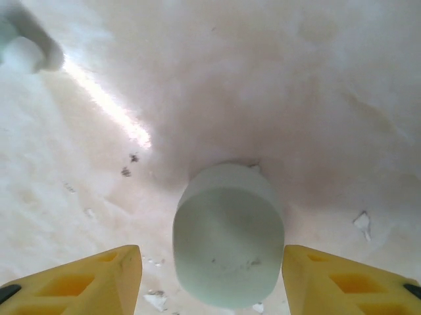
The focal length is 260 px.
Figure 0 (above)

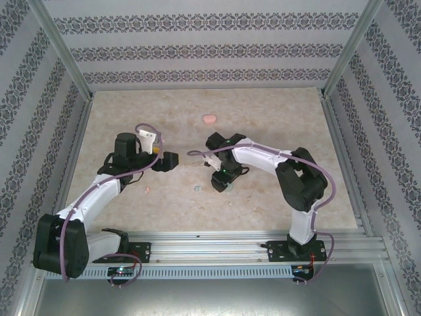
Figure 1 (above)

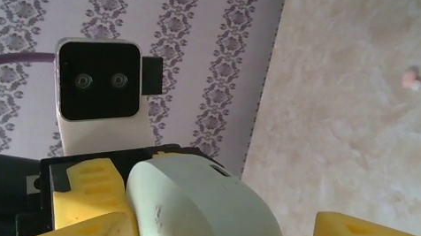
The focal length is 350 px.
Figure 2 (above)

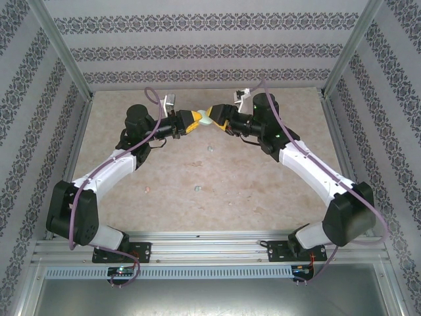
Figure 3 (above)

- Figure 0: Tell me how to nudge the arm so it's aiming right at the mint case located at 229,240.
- Right 0.005 m, then up 0.009 m.
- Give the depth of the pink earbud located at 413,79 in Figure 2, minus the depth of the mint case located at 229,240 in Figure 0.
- 0.306 m.
